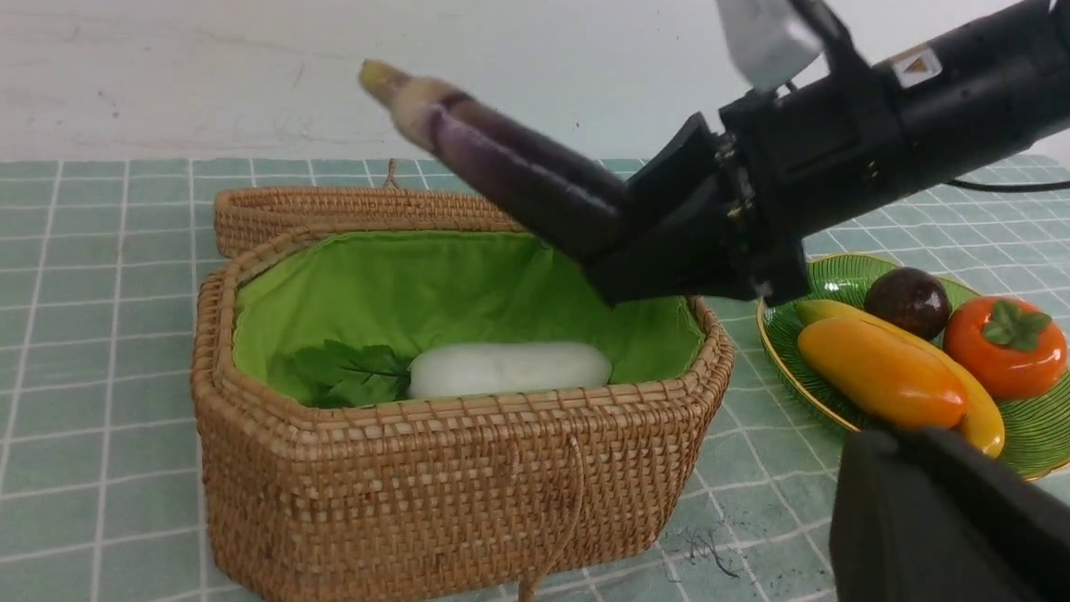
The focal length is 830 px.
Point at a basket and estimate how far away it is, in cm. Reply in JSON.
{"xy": [420, 498], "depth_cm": 38.2}
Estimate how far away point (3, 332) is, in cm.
53.6
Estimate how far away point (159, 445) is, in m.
0.486
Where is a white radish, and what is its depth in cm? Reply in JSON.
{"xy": [462, 369], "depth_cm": 47.1}
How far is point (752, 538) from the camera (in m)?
0.524
